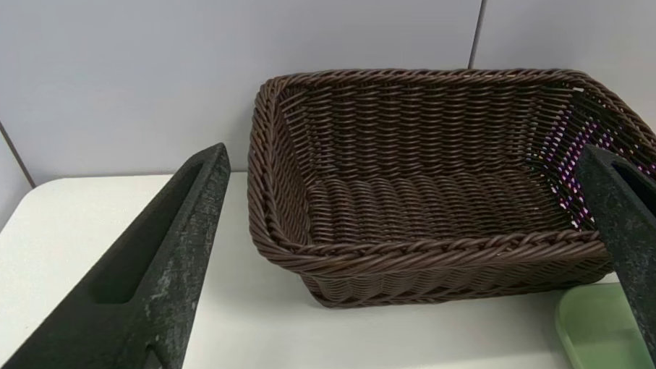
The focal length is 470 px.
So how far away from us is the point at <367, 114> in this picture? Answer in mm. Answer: Around 405 mm
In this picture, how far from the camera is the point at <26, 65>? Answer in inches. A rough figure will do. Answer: Around 15 in
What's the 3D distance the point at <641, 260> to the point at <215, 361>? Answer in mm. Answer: Around 291 mm
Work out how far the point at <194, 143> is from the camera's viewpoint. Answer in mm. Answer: Around 447 mm
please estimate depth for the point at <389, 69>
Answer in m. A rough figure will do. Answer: Around 0.39 m
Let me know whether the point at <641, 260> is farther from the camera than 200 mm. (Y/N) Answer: N
